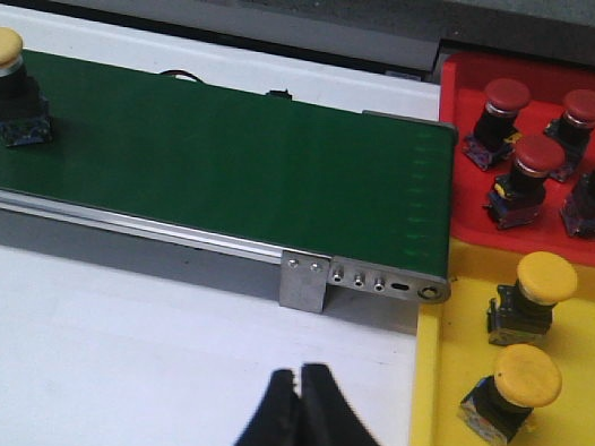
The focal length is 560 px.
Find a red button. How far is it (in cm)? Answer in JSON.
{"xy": [508, 95], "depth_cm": 46.7}
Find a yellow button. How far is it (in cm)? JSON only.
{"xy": [528, 379], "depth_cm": 31.9}
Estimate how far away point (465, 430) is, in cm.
37.7
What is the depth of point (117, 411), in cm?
37.2
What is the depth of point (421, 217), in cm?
39.5
